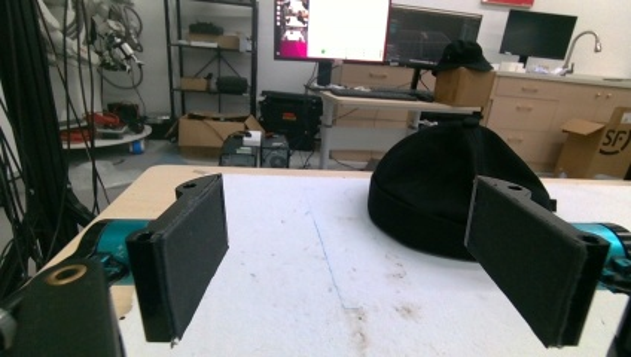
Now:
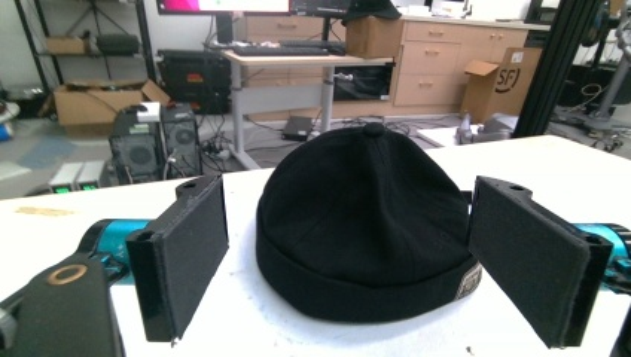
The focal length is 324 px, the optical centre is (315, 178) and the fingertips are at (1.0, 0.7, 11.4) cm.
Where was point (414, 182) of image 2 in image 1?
[500, 167]
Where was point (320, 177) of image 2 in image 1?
[426, 154]
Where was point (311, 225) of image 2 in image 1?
[415, 185]
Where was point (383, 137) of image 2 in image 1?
[478, 128]
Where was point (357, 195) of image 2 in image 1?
[454, 168]
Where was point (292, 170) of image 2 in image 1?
[403, 148]
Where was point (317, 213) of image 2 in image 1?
[421, 178]
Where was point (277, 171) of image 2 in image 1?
[390, 151]
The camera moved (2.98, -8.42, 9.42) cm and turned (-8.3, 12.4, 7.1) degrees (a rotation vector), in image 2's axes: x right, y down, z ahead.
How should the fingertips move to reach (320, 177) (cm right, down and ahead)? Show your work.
Match in image 1: (426, 154)
Lens distortion: small
Without the rotation = (426, 154) rotated by (8.3, -12.4, -7.1) degrees = (347, 99)
Shift in y = 99 - 177 = -78 px
Pixels from centre = 99 - 178 = -79 px
Depth = (focal length · move down - pixels from centre · move ahead) / shift = (324 · (-8.42) - (-79) · 9.42) / (-78) = (-2728.08 - (-744.18)) / (-78) = -1983.9 / (-78) = 25.4 cm
Right of the camera = (x - centre x) · depth / focal length = (320 - 315) · 25.4 / 324 = 0.4 cm
Down from the camera = (y - centre y) · depth / focal length = (177 - 178) · 25.4 / 324 = -0.1 cm
Offset = (right, down, depth) - fingertips = (0.4, -0.1, 25.4) - (1.0, 0.7, 11.4) = (-0.6, -0.8, 14.0) cm
Between the fingers? no
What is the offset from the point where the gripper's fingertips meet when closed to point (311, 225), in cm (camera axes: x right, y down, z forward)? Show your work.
Match in image 1: (415, 185)
Lens distortion: small
Without the rotation = (415, 185) rotated by (8.3, -12.4, -7.1) degrees = (340, 131)
Shift in y = 131 - 225 = -94 px
Pixels from centre = 131 - 178 = -47 px
Depth = (focal length · move down - pixels from centre · move ahead) / shift = (324 · (-8.42) - (-47) · 9.42) / (-94) = (-2728.08 - (-442.74)) / (-94) = -2285.34 / (-94) = 24.3 cm
Right of the camera = (x - centre x) · depth / focal length = (311 - 315) · 24.3 / 324 = -0.3 cm
Down from the camera = (y - centre y) · depth / focal length = (225 - 178) · 24.3 / 324 = 3.5 cm
Offset = (right, down, depth) - fingertips = (-0.3, 3.5, 24.3) - (1.0, 0.7, 11.4) = (-1.3, 2.8, 12.9) cm
Between the fingers? no
